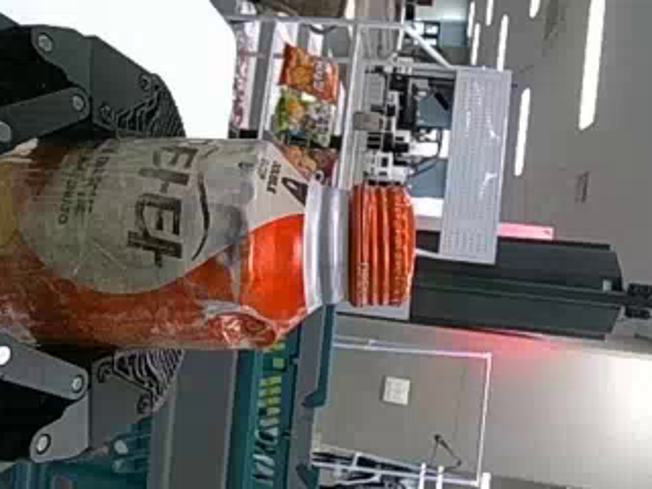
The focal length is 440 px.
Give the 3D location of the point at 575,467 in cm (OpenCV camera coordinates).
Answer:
(121.2, 108.6, 207.3)

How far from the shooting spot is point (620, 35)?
3.500 m

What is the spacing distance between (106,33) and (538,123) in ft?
18.594

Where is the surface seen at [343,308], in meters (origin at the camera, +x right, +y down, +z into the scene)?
(0.093, 0.338, 2.323)

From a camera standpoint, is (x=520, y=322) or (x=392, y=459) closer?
(x=520, y=322)

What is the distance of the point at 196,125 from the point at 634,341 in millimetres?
2663

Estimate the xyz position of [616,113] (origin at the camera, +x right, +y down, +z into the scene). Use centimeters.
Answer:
(232.1, -105.1, 338.9)

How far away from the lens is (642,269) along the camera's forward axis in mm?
2739

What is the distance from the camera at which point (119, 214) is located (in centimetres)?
12.3

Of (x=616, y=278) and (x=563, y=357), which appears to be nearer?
(x=616, y=278)

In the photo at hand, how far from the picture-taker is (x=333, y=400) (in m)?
2.314

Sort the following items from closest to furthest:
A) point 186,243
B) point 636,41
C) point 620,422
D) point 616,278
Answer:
1. point 186,243
2. point 616,278
3. point 620,422
4. point 636,41

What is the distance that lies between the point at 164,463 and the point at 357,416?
2.168 metres

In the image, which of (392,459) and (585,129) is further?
(585,129)

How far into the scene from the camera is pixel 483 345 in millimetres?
2182

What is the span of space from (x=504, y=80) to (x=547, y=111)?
4.130 m

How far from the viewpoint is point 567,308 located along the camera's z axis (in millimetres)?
1469

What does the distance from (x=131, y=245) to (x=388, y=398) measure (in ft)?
7.576

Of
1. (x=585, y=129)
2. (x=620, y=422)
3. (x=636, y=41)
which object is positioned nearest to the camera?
(x=620, y=422)

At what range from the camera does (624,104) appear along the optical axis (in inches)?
129.50

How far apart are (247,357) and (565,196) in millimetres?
4556

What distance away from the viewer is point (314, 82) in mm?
1587

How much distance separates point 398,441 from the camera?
224.2cm
